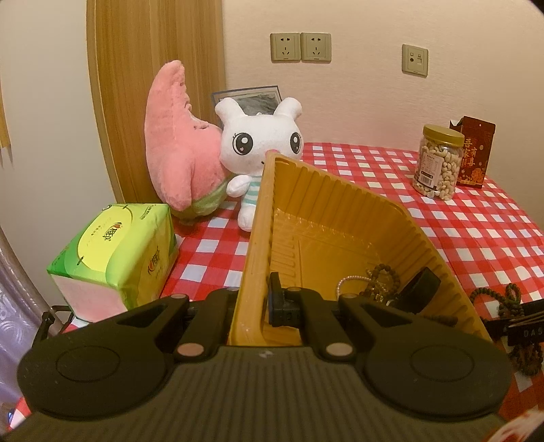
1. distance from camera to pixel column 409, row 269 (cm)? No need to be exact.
25
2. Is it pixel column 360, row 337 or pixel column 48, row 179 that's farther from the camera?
pixel column 48, row 179
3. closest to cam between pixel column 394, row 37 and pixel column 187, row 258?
pixel column 187, row 258
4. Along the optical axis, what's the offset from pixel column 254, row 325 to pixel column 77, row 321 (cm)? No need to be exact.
13
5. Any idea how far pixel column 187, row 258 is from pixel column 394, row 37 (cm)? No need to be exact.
77
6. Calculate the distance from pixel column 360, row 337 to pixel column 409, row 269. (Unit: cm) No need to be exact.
22
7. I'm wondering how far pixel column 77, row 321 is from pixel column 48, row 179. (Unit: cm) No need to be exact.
30
